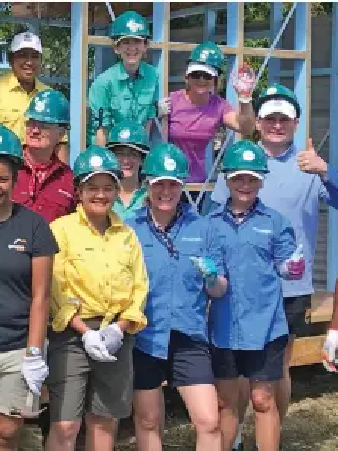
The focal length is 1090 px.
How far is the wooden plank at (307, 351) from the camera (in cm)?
727.3
